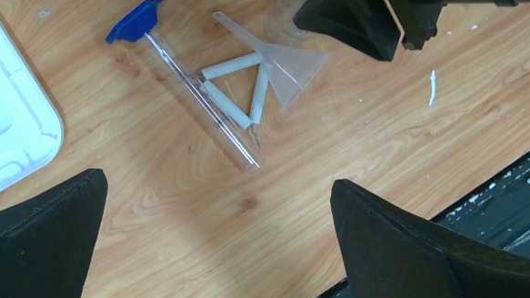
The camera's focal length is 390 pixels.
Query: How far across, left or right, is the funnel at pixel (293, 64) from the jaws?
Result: Right by 7 centimetres.
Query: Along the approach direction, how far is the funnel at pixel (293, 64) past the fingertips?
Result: 20 centimetres.
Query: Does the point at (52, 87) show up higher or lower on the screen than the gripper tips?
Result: Higher.
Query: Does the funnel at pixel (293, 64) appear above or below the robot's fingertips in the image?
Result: Above.
